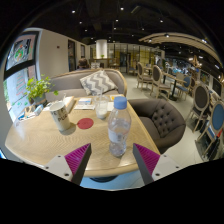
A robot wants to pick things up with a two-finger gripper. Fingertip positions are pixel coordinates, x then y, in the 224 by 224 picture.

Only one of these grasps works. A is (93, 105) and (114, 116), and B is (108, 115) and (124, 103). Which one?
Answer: B

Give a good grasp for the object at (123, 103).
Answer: [[108, 112], [131, 109]]

